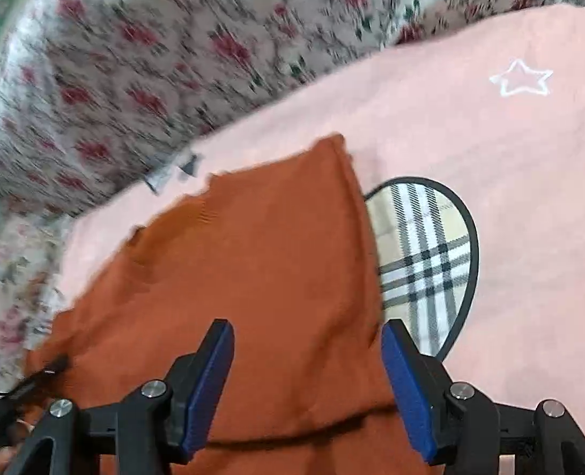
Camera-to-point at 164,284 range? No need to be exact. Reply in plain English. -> The range from the camera to the point at 164,284 is 32 cm.
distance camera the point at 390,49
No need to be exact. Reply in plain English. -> The distance between the camera and the point at 390,49 comes out to 30 cm.
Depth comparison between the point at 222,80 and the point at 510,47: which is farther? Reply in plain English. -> Between the point at 222,80 and the point at 510,47, the one lying at greater depth is the point at 222,80.
